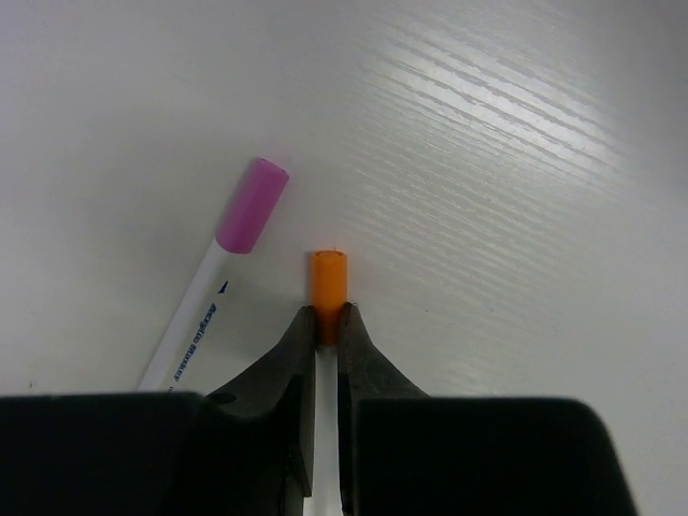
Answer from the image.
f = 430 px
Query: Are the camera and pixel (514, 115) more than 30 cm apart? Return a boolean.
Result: False
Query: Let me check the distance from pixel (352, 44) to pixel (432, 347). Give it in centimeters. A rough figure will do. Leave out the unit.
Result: 11
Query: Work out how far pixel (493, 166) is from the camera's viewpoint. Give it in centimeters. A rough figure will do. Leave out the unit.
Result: 14
